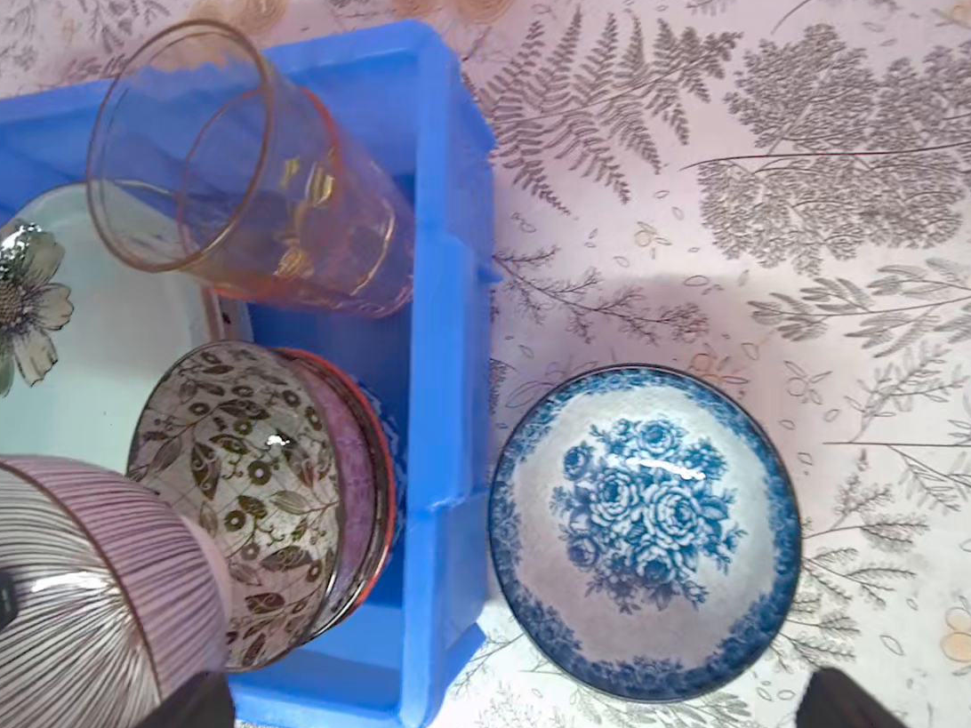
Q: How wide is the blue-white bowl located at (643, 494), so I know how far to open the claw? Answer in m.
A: 0.116
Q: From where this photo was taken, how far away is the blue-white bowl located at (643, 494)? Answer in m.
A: 0.273
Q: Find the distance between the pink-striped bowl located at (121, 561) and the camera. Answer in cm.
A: 16.2
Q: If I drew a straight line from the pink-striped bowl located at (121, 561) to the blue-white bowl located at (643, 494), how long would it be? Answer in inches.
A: 7.8
